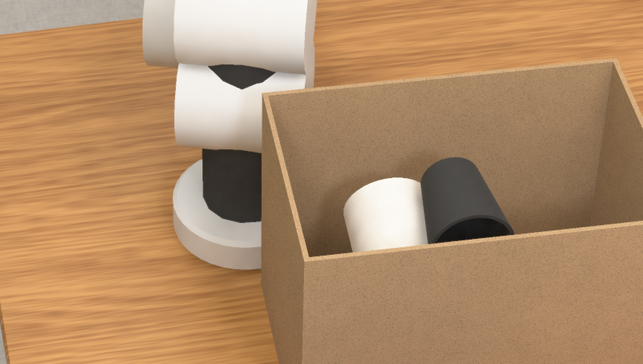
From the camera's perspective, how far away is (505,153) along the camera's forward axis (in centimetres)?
189.0

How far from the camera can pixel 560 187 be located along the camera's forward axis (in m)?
1.929

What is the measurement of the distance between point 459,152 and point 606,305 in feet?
0.687

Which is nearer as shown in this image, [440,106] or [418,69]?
[440,106]

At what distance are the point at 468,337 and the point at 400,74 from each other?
19.07 inches

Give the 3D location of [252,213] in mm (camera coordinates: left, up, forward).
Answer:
(61, -28, 1949)

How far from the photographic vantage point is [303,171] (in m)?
1.862

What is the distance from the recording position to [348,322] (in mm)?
1708

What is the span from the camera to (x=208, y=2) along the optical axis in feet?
5.931

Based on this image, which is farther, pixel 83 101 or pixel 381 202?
pixel 83 101

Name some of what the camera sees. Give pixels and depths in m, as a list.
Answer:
- cup (459, 203): 1.734 m

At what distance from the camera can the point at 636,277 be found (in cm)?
173.3

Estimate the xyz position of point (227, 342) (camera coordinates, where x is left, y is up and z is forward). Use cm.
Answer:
(8.1, -13.8, 189.5)

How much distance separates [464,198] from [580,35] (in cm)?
53.1

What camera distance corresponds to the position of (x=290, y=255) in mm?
1734

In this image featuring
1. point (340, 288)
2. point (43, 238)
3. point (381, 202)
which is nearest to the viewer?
point (340, 288)

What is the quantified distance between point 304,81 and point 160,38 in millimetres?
181

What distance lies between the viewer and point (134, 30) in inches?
87.08
